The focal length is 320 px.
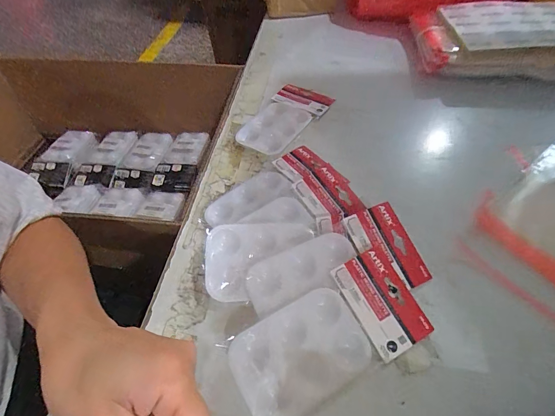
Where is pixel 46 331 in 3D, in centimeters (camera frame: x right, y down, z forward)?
(-13.5, 7.2, 18.9)

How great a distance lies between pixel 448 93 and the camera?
633 mm

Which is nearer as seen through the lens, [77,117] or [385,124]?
[385,124]

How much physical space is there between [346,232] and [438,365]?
157 millimetres

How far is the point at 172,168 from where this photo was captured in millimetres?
746

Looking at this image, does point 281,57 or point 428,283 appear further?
point 281,57

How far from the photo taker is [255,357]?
11.74 inches

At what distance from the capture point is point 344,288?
0.333 meters

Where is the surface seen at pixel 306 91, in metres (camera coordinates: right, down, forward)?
(0.052, -0.211, 0.587)

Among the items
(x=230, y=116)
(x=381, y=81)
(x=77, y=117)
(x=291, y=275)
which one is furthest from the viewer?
(x=77, y=117)

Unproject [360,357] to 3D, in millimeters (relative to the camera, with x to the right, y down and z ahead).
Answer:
(79, 142, 308)

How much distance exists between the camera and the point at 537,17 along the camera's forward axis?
1.922 ft

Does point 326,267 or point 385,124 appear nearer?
point 326,267

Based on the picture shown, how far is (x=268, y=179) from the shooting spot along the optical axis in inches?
18.06

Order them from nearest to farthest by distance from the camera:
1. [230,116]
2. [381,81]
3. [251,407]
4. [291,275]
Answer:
[251,407], [291,275], [230,116], [381,81]

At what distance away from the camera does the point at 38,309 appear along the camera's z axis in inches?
7.90

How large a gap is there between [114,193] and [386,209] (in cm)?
59.0

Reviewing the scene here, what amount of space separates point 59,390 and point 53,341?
2.9 cm

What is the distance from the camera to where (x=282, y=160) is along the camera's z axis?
1.572ft

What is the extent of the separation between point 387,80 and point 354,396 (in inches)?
23.65

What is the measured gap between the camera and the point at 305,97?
583mm

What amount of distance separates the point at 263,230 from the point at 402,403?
21.4cm

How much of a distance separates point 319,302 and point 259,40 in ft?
2.024
